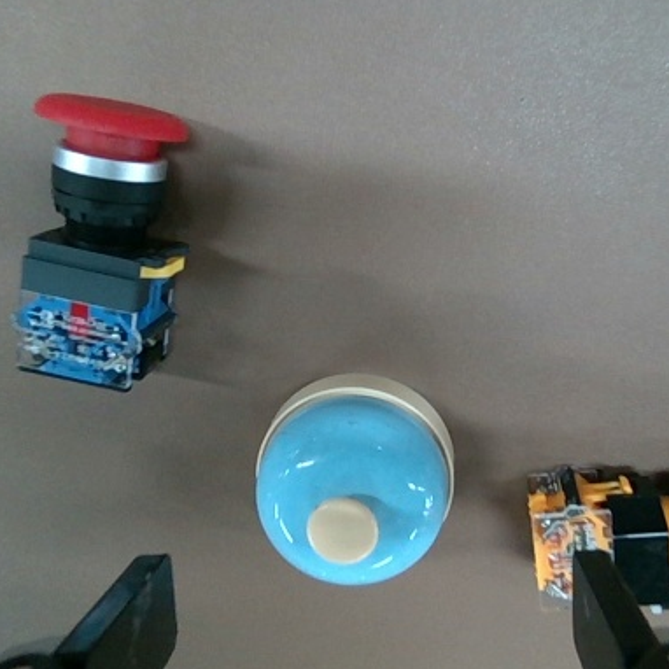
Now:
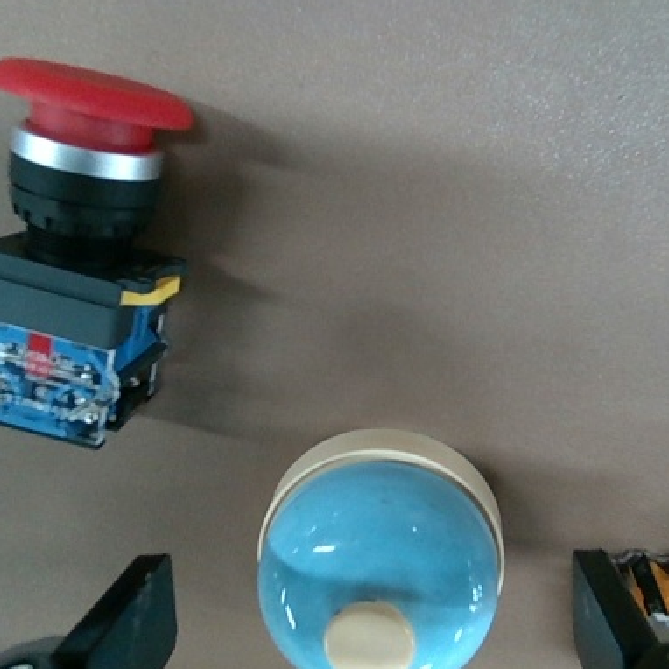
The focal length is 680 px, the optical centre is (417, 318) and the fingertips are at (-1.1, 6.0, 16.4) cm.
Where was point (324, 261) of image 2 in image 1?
[299, 242]
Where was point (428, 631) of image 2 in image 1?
[389, 525]
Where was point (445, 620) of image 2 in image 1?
[403, 519]
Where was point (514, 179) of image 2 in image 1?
[443, 168]
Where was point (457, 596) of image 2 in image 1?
[413, 500]
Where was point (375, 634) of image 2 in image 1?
[347, 525]
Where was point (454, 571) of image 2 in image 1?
[410, 480]
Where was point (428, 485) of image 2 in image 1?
[389, 414]
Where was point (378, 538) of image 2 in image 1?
[350, 454]
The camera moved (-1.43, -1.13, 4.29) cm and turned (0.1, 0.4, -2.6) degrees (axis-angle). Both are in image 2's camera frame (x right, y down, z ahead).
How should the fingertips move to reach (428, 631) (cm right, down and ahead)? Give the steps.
In image 1: (389, 525)
Lens distortion: small
Without the rotation = (389, 525) rotated by (-0.1, -0.4, 2.6) degrees = (375, 525)
Shift in y = 525 - 631 = -106 px
Pixels from centre = 525 - 318 = 207 px
Depth = (focal length * move down - pixels from centre * move ahead) / shift = (680 * (-1.13) - 207 * 4.29) / (-106) = (-768.4 - 888.03) / (-106) = -1656.43 / (-106) = 15.6 cm
Right of the camera = (x - centre x) * depth / focal length = (428 - 417) * 15.6 / 680 = 0.3 cm
Down from the camera = (y - centre y) * depth / focal length = (631 - 318) * 15.6 / 680 = 7.2 cm
Offset = (right, down, depth) - fingertips = (0.3, 7.2, 15.6) - (-1.1, 6.0, 16.4) = (1.4, 1.2, -0.8) cm
Between the fingers? maybe
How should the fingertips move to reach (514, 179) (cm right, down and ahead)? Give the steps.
In image 1: (443, 168)
Lens distortion: small
Without the rotation = (443, 168) rotated by (-0.1, -0.4, 2.6) degrees = (445, 171)
Shift in x = 445 - 514 = -69 px
Pixels from centre = 445 - 417 = 28 px
Depth = (focal length * move right - pixels from centre * move ahead) / shift = (680 * (-1.43) - 28 * 4.29) / (-69) = (-972.4 - 120.12) / (-69) = -1092.52 / (-69) = 15.8 cm
Right of the camera = (x - centre x) * depth / focal length = (514 - 417) * 15.8 / 680 = 2.3 cm
Down from the camera = (y - centre y) * depth / focal length = (179 - 318) * 15.8 / 680 = -3.2 cm
Offset = (right, down, depth) - fingertips = (2.3, -3.2, 15.8) - (-1.1, 6.0, 16.4) = (3.4, -9.2, -0.6) cm
Between the fingers? no
